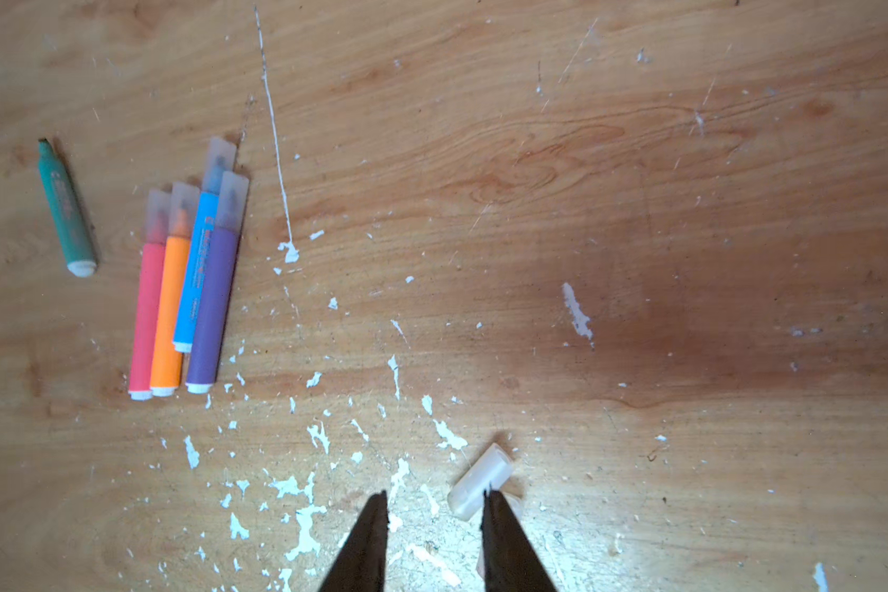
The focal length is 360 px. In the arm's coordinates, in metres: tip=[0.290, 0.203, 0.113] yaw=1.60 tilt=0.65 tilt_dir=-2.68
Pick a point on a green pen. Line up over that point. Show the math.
Green pen: pixel (64, 208)
Spot straight below the gripper: (487, 431)
Gap right in the image ~ -0.320 m
Gap up in the image ~ 0.141 m
Image right, in the arm's axes = (cos(yaw), sin(yaw)) = (cos(1.60), sin(1.60)) = (-0.029, 1.000)
Image up, in the arm's axes = (-sin(yaw), cos(yaw)) = (-1.000, -0.029)
Move = gap right * image right + gap up * image up = -0.320 * (-0.029, 1.000) + 0.141 * (-1.000, -0.029) = (-0.132, -0.324) m
Target = tip + move = (0.290, 0.203) + (-0.132, -0.324) = (0.158, -0.121) m
Distance to move = sqrt((-0.132)**2 + (-0.324)**2) = 0.350 m
Already lined up (within 0.02 m)? 0.350 >= 0.02, so no
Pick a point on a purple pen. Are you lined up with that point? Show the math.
Purple pen: pixel (220, 265)
Spot straight below the gripper: (487, 431)
Gap right in the image ~ -0.168 m
Gap up in the image ~ 0.091 m
Image right, in the arm's axes = (cos(yaw), sin(yaw)) = (cos(1.60), sin(1.60)) = (-0.029, 1.000)
Image up, in the arm's axes = (-sin(yaw), cos(yaw)) = (-1.000, -0.029)
Move = gap right * image right + gap up * image up = -0.168 * (-0.029, 1.000) + 0.091 * (-1.000, -0.029) = (-0.086, -0.171) m
Target = tip + move = (0.290, 0.203) + (-0.086, -0.171) = (0.204, 0.032) m
Distance to move = sqrt((-0.086)**2 + (-0.171)**2) = 0.191 m
Lined up (within 0.02 m)? 0.191 >= 0.02, so no
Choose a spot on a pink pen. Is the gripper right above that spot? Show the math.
Pink pen: pixel (156, 226)
Spot straight below the gripper: (487, 431)
Gap right in the image ~ -0.224 m
Gap up in the image ~ 0.120 m
Image right, in the arm's axes = (cos(yaw), sin(yaw)) = (cos(1.60), sin(1.60)) = (-0.029, 1.000)
Image up, in the arm's axes = (-sin(yaw), cos(yaw)) = (-1.000, -0.029)
Move = gap right * image right + gap up * image up = -0.224 * (-0.029, 1.000) + 0.120 * (-1.000, -0.029) = (-0.114, -0.227) m
Target = tip + move = (0.290, 0.203) + (-0.114, -0.227) = (0.176, -0.024) m
Distance to move = sqrt((-0.114)**2 + (-0.227)**2) = 0.254 m
Lined up (within 0.02 m)? 0.254 >= 0.02, so no
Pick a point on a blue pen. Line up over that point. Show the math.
Blue pen: pixel (220, 148)
Spot straight below the gripper: (487, 431)
Gap right in the image ~ -0.173 m
Gap up in the image ~ 0.165 m
Image right, in the arm's axes = (cos(yaw), sin(yaw)) = (cos(1.60), sin(1.60)) = (-0.029, 1.000)
Image up, in the arm's axes = (-sin(yaw), cos(yaw)) = (-1.000, -0.029)
Move = gap right * image right + gap up * image up = -0.173 * (-0.029, 1.000) + 0.165 * (-1.000, -0.029) = (-0.160, -0.178) m
Target = tip + move = (0.290, 0.203) + (-0.160, -0.178) = (0.130, 0.025) m
Distance to move = sqrt((-0.160)**2 + (-0.178)**2) = 0.239 m
Already lined up (within 0.02 m)? 0.239 >= 0.02, so no
